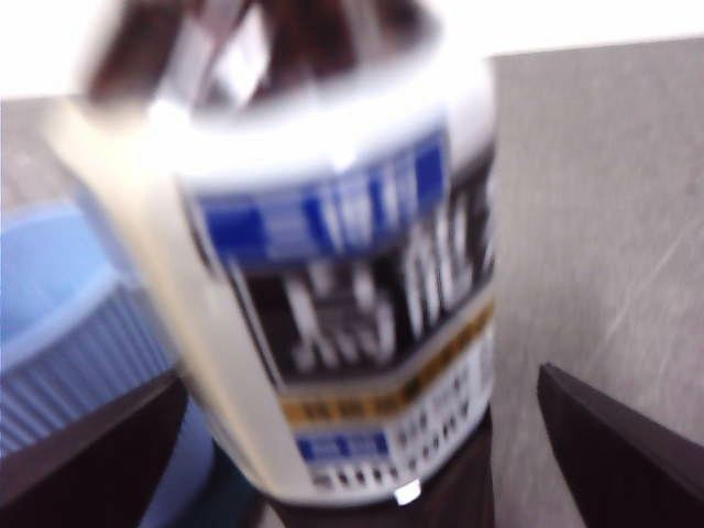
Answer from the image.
> If I wanted my jaws lined up with the bottle @ (x=342, y=276), how far would I slide sideways?
0.4 cm to the left
> State the up/down offset of the bottle @ (x=342, y=276) from the gripper's pointing line in the tool frame.
4.3 cm up
